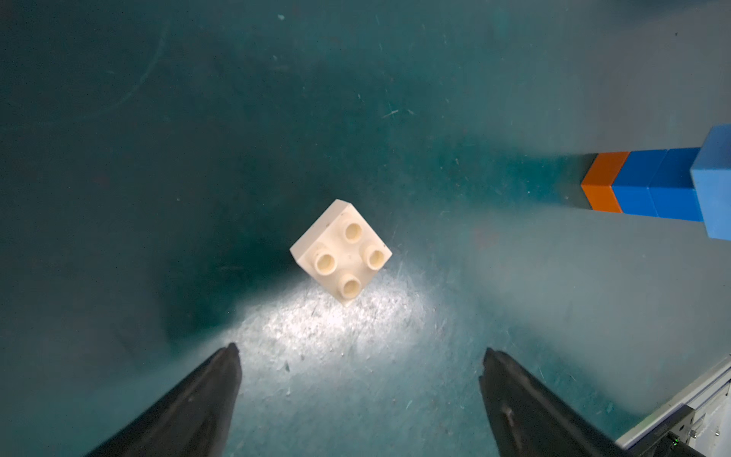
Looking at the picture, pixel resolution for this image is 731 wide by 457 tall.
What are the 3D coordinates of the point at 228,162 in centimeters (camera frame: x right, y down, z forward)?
(-5.4, -2.3, 10.2)

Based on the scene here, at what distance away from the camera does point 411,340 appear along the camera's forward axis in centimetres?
15.3

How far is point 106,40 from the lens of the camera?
8.4 cm

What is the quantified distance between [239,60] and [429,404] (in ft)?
0.669

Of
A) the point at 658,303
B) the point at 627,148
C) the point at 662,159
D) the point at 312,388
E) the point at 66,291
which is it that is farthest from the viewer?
the point at 658,303

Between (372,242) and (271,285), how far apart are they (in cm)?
5.0

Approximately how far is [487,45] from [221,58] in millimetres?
136

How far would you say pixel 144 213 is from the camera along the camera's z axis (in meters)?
0.094

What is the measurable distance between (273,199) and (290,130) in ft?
0.095

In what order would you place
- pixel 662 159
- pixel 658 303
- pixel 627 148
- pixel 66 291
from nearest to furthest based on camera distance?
pixel 66 291, pixel 662 159, pixel 627 148, pixel 658 303

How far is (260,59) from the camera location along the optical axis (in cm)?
10.2

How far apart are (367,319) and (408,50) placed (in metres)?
0.130

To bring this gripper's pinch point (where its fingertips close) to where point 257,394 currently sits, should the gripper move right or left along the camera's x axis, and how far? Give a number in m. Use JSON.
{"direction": "left", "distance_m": 0.050}

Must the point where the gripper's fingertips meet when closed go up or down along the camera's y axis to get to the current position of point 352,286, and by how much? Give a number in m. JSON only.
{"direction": "up", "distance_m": 0.025}

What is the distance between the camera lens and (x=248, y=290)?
4.43 inches

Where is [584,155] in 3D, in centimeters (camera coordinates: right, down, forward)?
(16.7, -4.7, 19.3)

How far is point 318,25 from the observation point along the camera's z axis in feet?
0.354

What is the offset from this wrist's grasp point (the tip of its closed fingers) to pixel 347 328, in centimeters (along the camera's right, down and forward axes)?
(-0.8, 0.2, 4.0)

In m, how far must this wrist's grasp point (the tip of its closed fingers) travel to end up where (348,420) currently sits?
0.073

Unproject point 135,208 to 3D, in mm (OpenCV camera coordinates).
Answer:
(-83, -5, 93)

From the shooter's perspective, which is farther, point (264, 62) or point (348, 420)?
point (348, 420)

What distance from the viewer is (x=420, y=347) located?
0.157 m

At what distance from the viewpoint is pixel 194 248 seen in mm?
102

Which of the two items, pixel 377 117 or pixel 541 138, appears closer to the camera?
pixel 377 117

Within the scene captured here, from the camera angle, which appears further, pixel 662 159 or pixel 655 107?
pixel 655 107

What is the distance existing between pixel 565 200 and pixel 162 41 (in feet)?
0.818

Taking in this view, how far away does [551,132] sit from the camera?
175 millimetres
